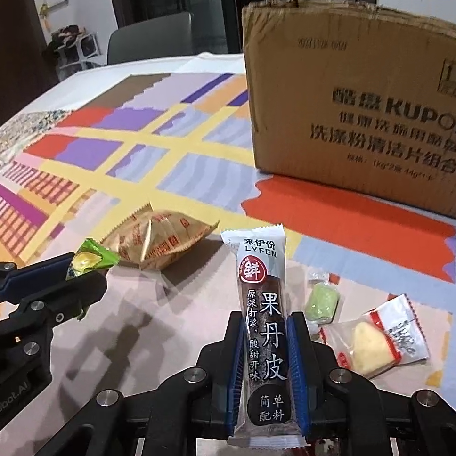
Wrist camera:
Input: If the arm was aimed at the long dark fruit-leather bar but stopped at the green candy packet @ <93, 258>, on which side of its target did it miss, right or left?
Output: left
Input: If the green candy packet @ <93, 258> were knocked directly away from the red wrapper, would it slide toward the right or left edge of the picture?
Output: left
Input: If a robot that mixes up left and right were told to grab the one on the left in this view, which of the long dark fruit-leather bar or the yellow wedge would it grab?
Output: the yellow wedge
Input: Which direction should the red wrapper be pushed, toward the camera or away from the camera, so it ends up the same distance from the lens as the pale green candy @ <323, 302>?
Output: away from the camera
Input: To drag a selection box from the center of the red wrapper to the center of the pale green candy @ <323, 302> in top-origin pixel coordinates, would the y displacement be positive or negative?
Output: negative
Input: Imagine arms parked at each side of the frame. Which arm, left or right, would need to stretch more to reach the pale green candy @ <323, 302>?
Output: left
